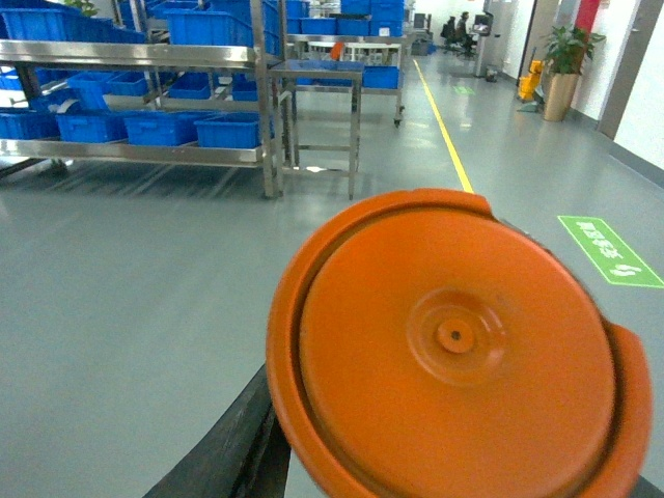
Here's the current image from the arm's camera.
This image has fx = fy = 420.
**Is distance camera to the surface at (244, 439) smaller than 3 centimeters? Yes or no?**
No.

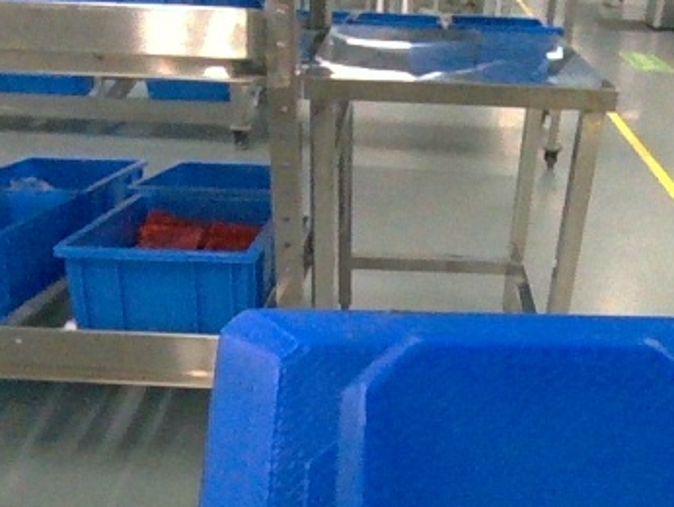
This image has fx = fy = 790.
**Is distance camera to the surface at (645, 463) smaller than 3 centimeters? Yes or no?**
No.

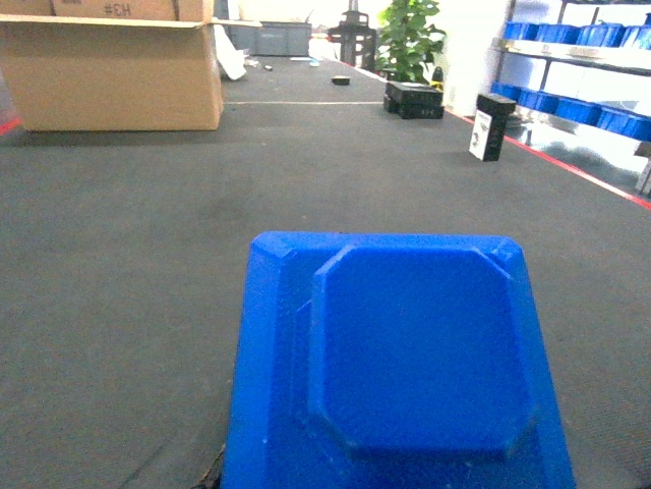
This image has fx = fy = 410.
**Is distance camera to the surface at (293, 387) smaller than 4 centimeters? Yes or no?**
No.

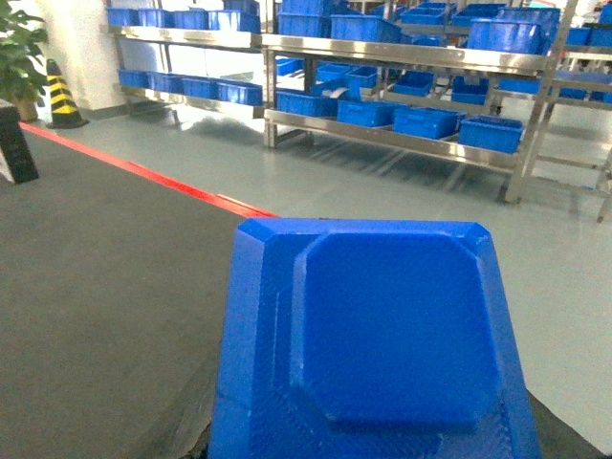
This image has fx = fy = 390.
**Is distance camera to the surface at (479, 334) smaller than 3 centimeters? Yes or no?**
No.

